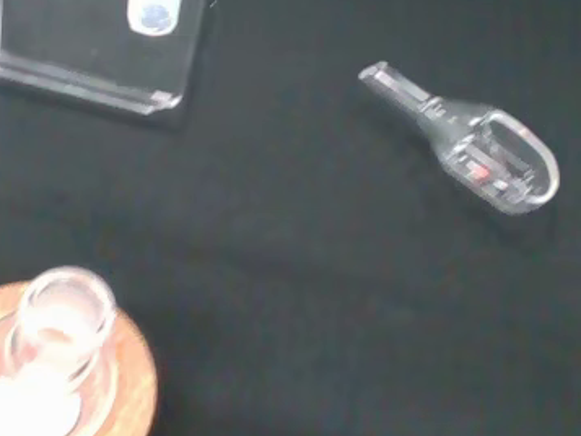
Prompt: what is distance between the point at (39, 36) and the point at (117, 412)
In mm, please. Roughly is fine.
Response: 193 mm

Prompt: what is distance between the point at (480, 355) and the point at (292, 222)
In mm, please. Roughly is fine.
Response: 97 mm

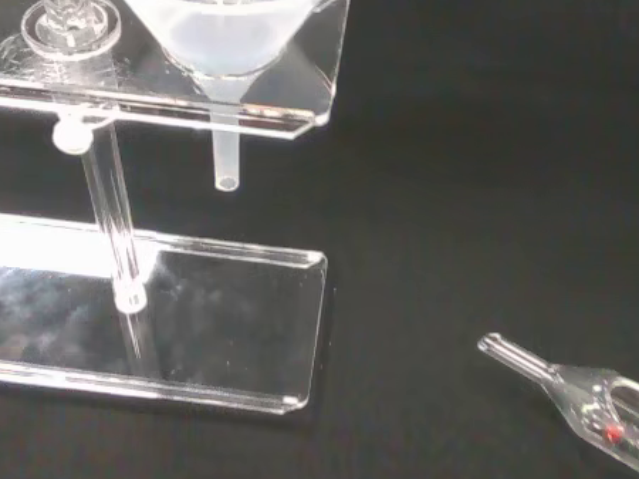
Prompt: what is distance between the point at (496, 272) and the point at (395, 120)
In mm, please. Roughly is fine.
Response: 130 mm

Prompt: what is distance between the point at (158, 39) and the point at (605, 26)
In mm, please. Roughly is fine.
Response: 432 mm

